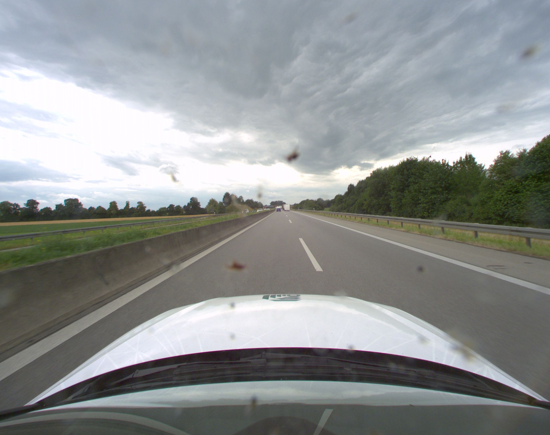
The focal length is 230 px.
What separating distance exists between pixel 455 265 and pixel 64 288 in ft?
25.9

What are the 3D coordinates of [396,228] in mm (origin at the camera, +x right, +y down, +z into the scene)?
(7680, 668, 14694)

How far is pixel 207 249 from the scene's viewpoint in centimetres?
877

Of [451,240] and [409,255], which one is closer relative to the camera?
[409,255]

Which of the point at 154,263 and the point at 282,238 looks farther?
the point at 282,238

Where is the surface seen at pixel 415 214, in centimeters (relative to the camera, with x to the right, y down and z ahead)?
(3082, -82, 5041)

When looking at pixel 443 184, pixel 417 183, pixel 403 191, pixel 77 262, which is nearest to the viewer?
pixel 77 262

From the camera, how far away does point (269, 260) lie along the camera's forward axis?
6.62 meters

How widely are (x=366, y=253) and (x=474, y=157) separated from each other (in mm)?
49379

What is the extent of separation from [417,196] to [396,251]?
50766mm

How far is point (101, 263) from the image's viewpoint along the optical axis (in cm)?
430

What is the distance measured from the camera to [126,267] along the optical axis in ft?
16.2

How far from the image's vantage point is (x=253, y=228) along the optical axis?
17.3 meters

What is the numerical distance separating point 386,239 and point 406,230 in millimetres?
4281

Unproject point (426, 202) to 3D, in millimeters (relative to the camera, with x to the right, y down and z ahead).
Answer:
(30969, -3102, 47099)

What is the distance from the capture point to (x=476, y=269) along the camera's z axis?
530 cm

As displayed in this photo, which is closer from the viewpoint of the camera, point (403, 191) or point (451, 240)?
point (451, 240)

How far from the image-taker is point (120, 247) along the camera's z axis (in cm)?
487

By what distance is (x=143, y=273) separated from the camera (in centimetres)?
528

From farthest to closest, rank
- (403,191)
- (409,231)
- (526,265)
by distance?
(403,191)
(409,231)
(526,265)

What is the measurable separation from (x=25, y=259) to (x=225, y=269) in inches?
135

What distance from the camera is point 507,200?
96.1 ft

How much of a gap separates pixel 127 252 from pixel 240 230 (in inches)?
421
